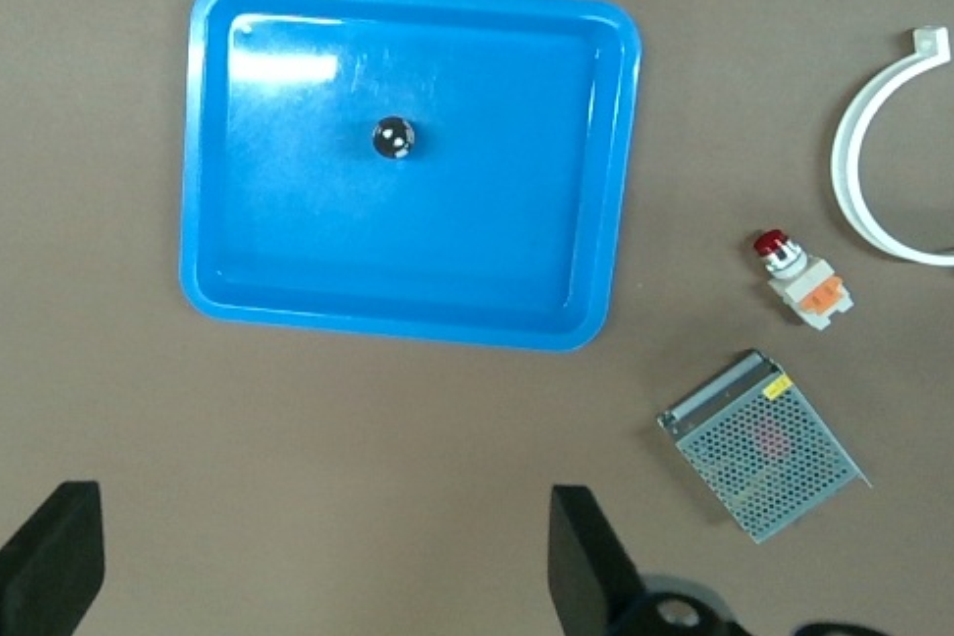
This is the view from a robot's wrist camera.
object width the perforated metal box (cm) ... 9.8
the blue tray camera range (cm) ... 60.8
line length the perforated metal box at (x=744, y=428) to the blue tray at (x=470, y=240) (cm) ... 25.6
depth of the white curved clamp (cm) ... 55.1
